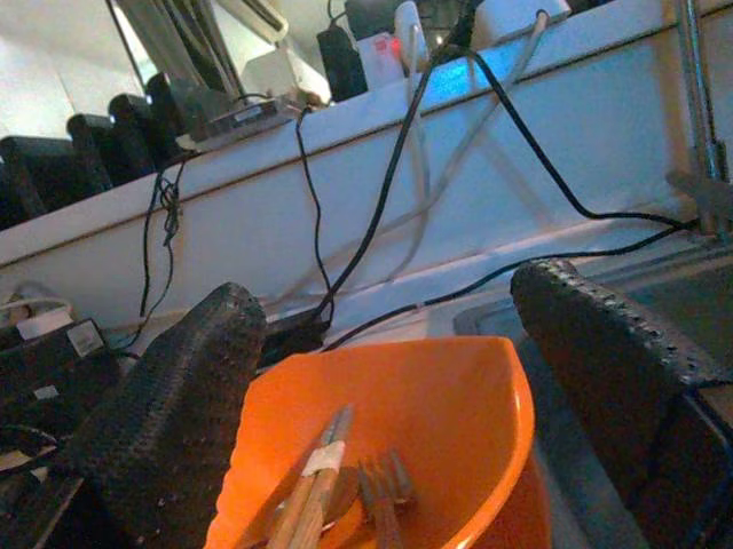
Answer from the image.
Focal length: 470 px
Q: Check whether point x=252, y=221 lies at a greater depth than the fork seen at x=381, y=502.
A: Yes.
Q: Work out whether point x=100, y=316 or point x=467, y=95 is the more distant one. Reply in plain English.
A: Measured from the camera, the farther of point x=100, y=316 and point x=467, y=95 is point x=100, y=316.
Q: In this picture, how far from the camera is point x=55, y=239? A rough figure will do. Reply in plain English.
A: The camera depth at point x=55, y=239 is 56 cm.
